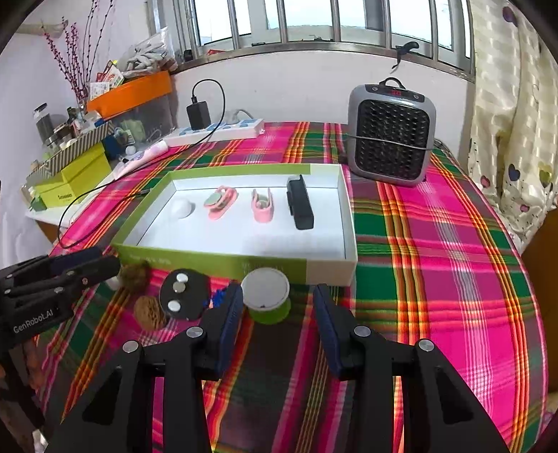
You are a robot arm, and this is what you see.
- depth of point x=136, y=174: 0.390 metres
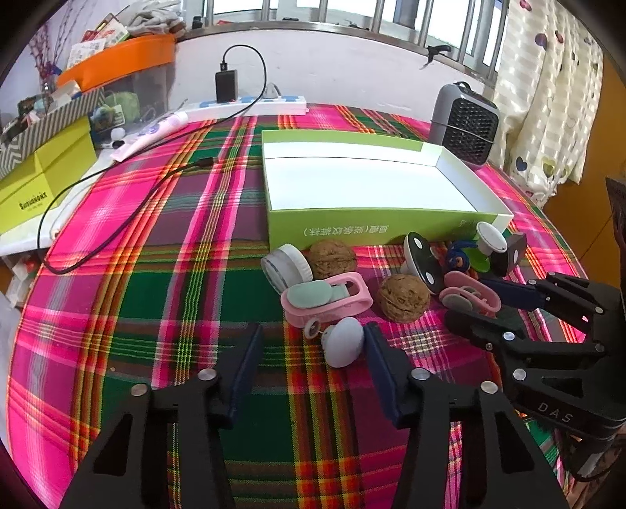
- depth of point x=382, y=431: 0.095 metres
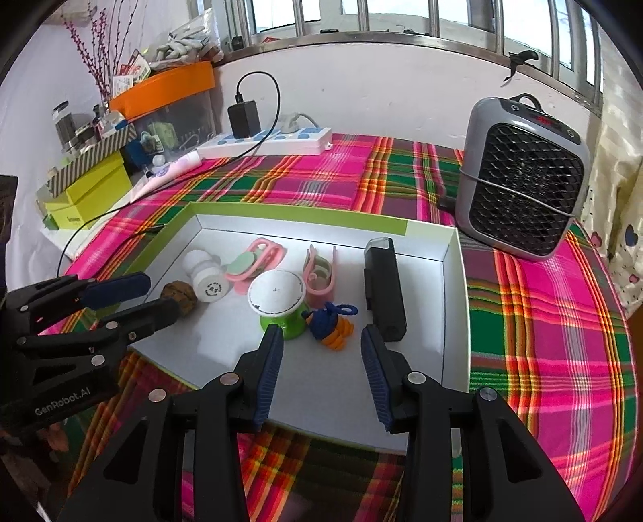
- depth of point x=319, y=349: 0.143 metres
